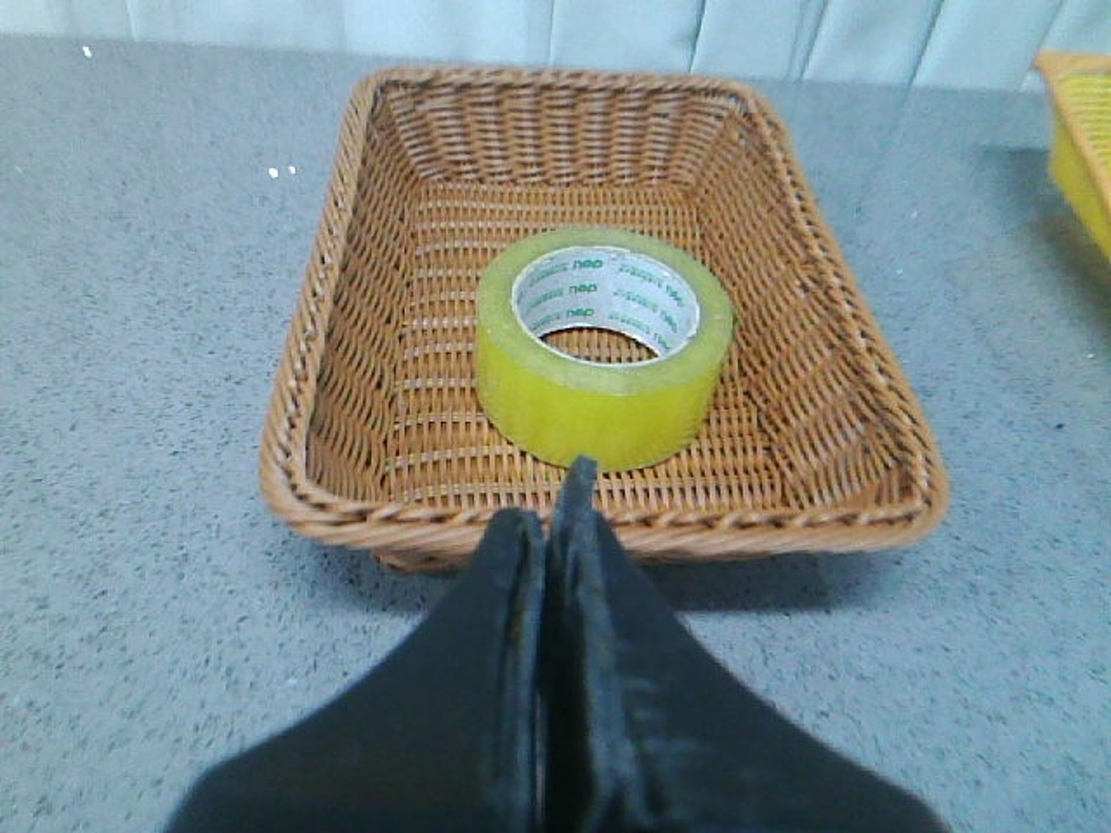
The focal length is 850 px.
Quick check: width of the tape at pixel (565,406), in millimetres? around 102 mm
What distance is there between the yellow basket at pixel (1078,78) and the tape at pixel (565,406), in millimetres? around 441 mm
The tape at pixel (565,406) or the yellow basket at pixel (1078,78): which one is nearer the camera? the tape
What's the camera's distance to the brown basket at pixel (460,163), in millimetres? around 523 mm
